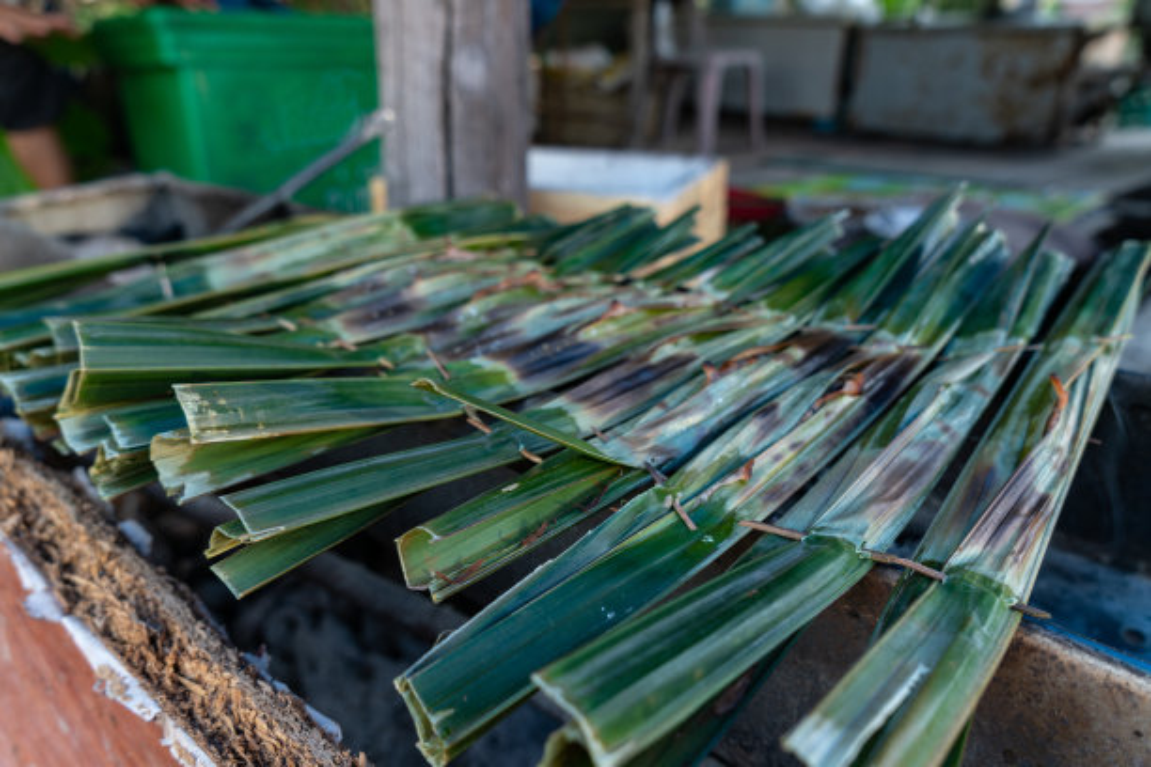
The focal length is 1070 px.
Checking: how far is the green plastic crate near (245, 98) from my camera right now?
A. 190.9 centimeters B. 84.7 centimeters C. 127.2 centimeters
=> A. 190.9 centimeters
